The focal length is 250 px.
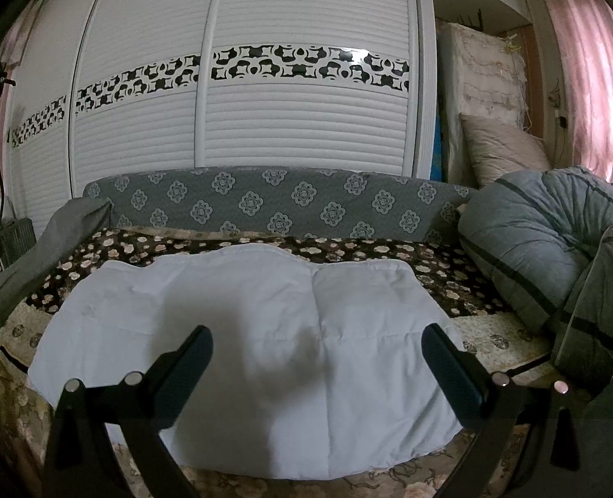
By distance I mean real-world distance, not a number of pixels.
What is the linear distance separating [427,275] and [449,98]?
39.67 inches

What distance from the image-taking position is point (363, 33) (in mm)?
798

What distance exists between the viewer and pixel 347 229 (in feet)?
2.980

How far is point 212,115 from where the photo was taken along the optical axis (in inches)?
36.76

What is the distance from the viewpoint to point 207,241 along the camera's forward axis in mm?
799

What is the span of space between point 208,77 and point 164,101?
229mm

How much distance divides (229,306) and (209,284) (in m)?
0.053

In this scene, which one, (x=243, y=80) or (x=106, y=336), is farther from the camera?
(x=243, y=80)

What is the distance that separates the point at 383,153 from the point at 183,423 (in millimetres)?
1166

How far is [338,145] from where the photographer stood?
40.76 inches

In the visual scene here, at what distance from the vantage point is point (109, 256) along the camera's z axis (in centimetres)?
61.6

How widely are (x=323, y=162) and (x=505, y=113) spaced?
1.149 m

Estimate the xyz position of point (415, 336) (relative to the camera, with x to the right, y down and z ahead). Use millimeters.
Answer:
(140, 113, 298)

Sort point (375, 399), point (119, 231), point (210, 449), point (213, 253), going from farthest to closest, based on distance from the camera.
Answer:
point (119, 231)
point (213, 253)
point (375, 399)
point (210, 449)

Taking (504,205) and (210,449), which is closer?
(210,449)

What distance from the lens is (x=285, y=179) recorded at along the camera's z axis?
863mm

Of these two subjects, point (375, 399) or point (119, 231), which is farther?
point (119, 231)

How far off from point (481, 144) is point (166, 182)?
1.409 metres

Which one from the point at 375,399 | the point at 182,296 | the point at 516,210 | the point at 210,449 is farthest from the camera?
the point at 516,210

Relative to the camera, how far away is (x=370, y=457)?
0.191 m

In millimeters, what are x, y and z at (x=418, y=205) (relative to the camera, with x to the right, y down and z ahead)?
(427, -170, 912)

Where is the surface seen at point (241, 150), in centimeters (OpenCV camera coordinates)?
(-27.8, -41.4, 100.2)

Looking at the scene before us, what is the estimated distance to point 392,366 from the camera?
262 millimetres
